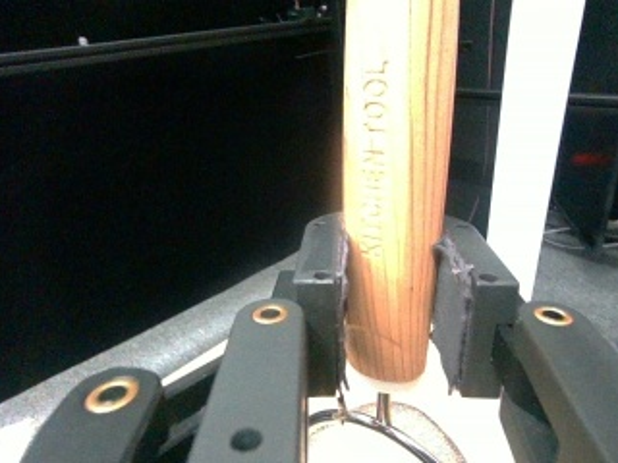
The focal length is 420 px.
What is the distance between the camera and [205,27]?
117.7 cm

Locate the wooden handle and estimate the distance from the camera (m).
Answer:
(398, 184), 0.089 m

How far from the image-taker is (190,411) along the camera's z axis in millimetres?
69

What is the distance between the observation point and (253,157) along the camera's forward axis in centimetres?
143.2

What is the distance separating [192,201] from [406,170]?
1.32 meters

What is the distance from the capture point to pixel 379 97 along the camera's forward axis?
8.7 centimetres

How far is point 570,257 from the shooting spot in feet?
5.20

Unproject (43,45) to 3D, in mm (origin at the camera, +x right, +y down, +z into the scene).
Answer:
(-583, -412, 974)

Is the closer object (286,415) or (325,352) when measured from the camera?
(286,415)

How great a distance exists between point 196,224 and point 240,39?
0.58m

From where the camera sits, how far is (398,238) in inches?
3.60

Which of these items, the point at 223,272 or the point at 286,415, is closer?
the point at 286,415

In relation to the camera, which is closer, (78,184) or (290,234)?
(78,184)

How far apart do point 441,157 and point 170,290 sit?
143.9 centimetres

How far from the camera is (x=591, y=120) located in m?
1.36

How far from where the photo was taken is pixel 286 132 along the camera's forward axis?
1.48m

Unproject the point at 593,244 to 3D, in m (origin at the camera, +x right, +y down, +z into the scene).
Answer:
(1.099, 0.048, 1.523)

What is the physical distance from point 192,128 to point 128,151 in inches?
7.47
